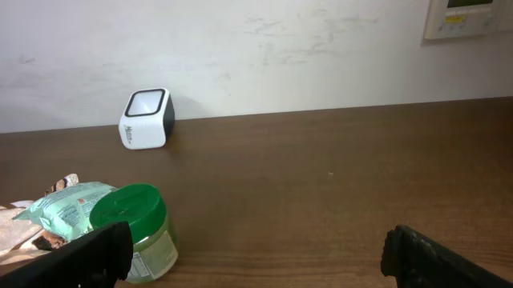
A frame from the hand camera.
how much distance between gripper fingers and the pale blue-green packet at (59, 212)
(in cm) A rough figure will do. 29 cm away.
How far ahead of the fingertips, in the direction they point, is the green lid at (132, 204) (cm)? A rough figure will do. 13 cm more.
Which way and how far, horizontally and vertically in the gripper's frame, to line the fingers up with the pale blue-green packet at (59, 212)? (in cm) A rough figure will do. The gripper should go 22 cm to the left and 12 cm down.
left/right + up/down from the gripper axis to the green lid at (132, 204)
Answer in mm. Aligning the claw with the green lid at (132, 204) in the tool frame takes 120 mm to the left and 89 mm down.
